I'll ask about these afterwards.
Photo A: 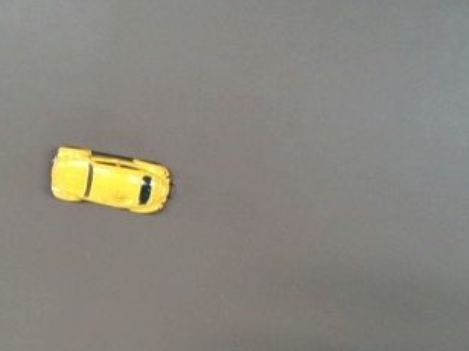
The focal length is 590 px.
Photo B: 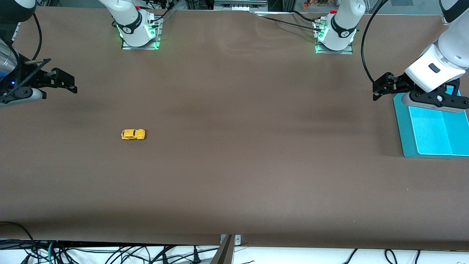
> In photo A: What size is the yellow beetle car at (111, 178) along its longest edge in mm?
From one end to the other, the yellow beetle car at (111, 178) is roughly 109 mm.
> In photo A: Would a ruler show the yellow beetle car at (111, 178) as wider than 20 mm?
Yes.
